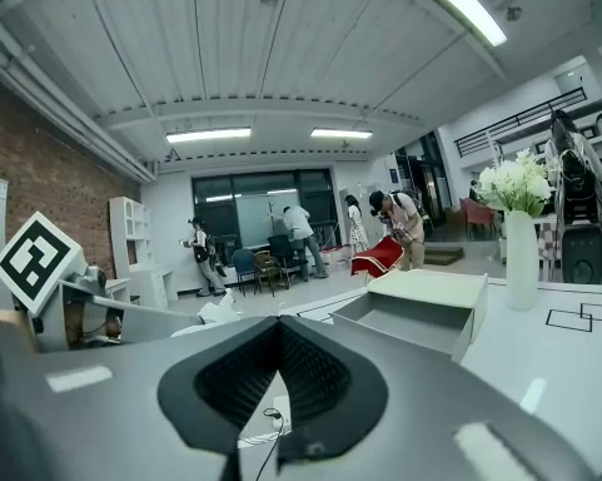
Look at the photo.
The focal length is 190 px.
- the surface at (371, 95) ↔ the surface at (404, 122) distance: 102 centimeters
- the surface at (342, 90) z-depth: 215 centimeters
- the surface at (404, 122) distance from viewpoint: 287 centimeters
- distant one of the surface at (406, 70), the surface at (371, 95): the surface at (371, 95)
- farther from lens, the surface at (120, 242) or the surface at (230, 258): the surface at (230, 258)
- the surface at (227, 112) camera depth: 193 centimeters
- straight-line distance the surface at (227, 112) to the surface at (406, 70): 239 centimeters
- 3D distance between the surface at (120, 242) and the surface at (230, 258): 221 centimeters
